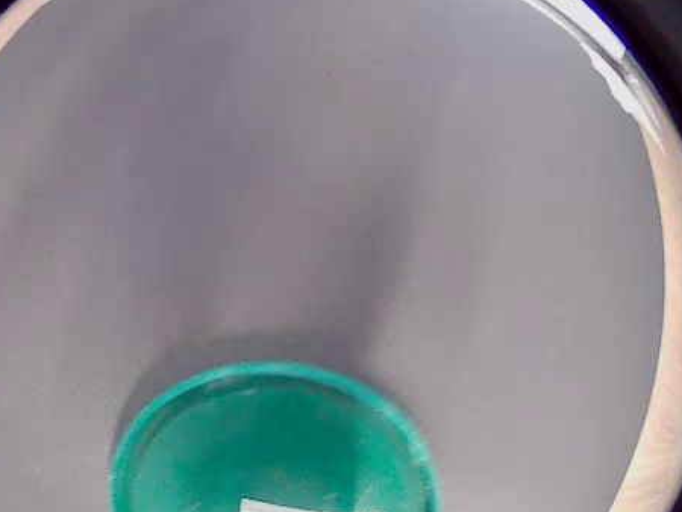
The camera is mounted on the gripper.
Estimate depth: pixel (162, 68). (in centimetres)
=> 10.8 cm
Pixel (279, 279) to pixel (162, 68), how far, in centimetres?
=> 7.9 cm
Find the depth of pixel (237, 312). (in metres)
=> 0.097 m
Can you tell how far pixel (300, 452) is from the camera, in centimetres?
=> 9.0 cm
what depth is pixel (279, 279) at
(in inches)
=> 3.9 in
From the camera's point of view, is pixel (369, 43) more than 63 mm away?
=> yes
